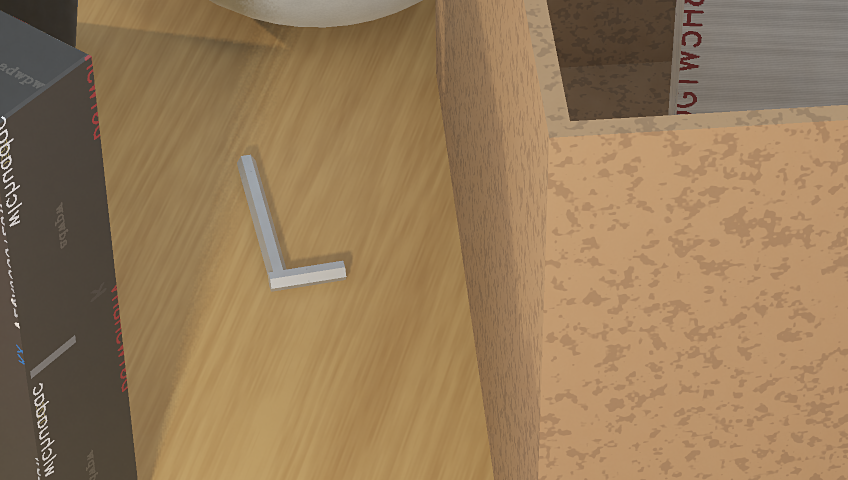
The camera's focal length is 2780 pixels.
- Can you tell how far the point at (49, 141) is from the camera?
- Roughly 73.3 cm.
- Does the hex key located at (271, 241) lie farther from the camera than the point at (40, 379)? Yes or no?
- Yes.
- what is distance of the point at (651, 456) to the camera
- Roughly 72.0 cm.
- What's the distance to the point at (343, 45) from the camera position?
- Roughly 102.6 cm.
